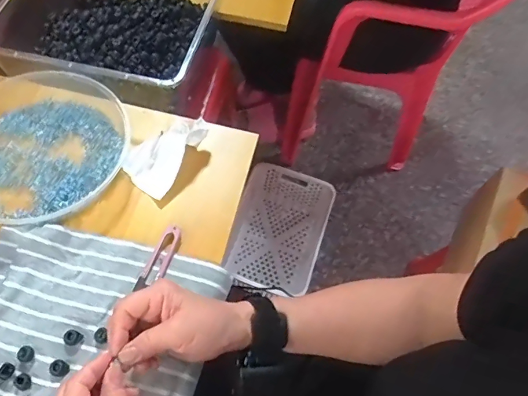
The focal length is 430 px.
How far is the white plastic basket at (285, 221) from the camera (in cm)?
106.6
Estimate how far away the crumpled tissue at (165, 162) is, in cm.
54.8
